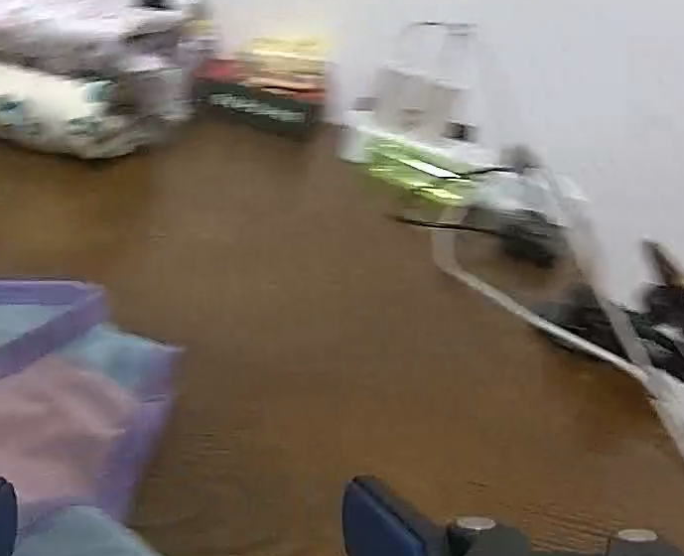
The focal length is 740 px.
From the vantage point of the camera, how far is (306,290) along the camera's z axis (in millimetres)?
388

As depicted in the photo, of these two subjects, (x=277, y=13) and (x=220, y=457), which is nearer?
(x=220, y=457)

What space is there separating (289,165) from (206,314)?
0.812 feet

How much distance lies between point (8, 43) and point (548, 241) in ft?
1.310

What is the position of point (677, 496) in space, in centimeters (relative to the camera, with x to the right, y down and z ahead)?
(16.8, 10.1, 32.4)

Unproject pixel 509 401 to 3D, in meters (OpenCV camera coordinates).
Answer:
(0.083, 0.059, 0.353)

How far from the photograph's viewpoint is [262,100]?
0.619 m

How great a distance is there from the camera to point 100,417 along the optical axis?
0.239 metres

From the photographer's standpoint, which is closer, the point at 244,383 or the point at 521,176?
the point at 244,383

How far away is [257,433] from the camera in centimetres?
27.5

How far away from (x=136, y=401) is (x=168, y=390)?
2.3 cm

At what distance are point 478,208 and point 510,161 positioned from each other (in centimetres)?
8.8

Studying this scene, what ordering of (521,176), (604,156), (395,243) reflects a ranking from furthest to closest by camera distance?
(604,156) > (521,176) > (395,243)

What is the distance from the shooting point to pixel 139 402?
25.1 centimetres

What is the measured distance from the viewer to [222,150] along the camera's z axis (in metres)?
0.553

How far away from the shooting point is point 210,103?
61.8cm

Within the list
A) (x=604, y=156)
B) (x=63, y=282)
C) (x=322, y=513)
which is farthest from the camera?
(x=604, y=156)

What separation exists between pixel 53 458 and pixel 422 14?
0.584 metres

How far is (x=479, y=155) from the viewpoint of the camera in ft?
2.133

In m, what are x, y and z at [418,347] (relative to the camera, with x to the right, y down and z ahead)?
(0.039, 0.034, 0.373)

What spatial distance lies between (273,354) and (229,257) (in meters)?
0.089

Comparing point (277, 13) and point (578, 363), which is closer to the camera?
point (578, 363)

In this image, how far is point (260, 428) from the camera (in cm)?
27.7
